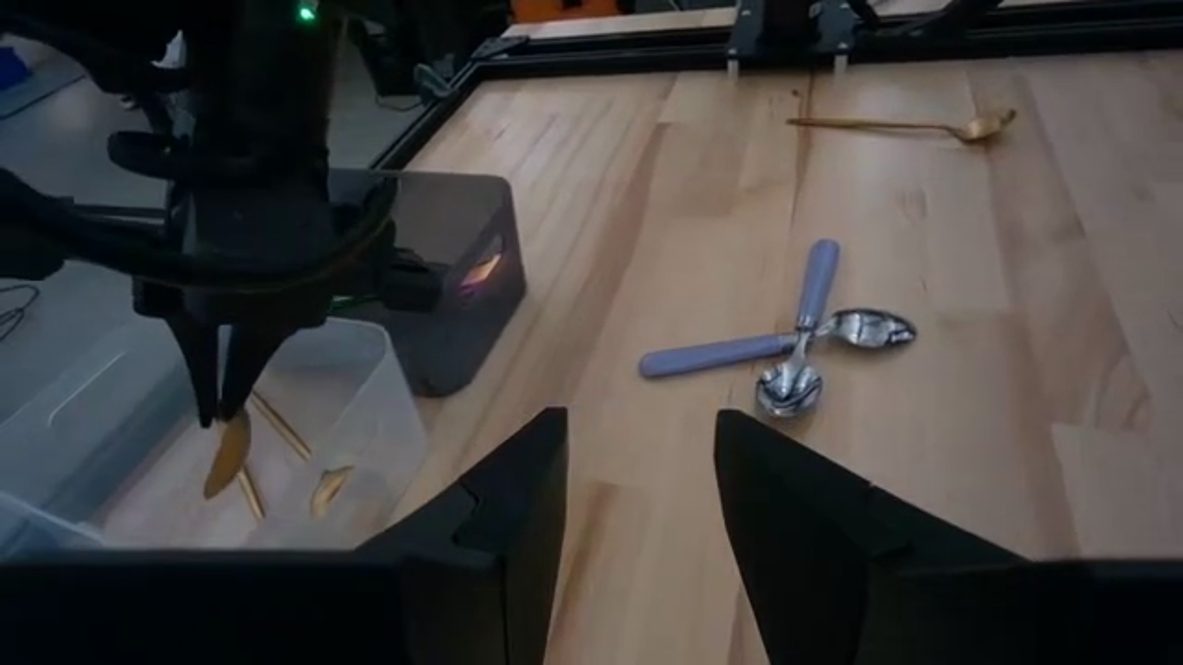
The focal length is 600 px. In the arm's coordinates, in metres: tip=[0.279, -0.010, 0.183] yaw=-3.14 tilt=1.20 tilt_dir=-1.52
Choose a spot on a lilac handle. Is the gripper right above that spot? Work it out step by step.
Lilac handle: at (675, 361)
Where the gripper would land: below the picture
Error right in the picture: about 0.015 m
Error up in the picture: about 0.196 m
Picture right, in the arm's axes = (cos(yaw), sin(yaw)) = (cos(-3.14), sin(-3.14)) = (-1.000, -0.002)
Picture up, in the arm's axes = (-sin(yaw), cos(yaw)) = (0.002, -1.000)
Move = error right * picture right + error up * picture up = 0.015 * (-1.000, -0.002) + 0.196 * (0.002, -1.000) = (-0.015, -0.196) m
New position = tip + move = (0.279, -0.010) + (-0.015, -0.196) = (0.264, -0.206) m
Length of the move = sqrt((-0.015)^2 + (-0.196)^2) = 0.197 m
Lined up (within 0.02 m)? 0.197 >= 0.02, so no
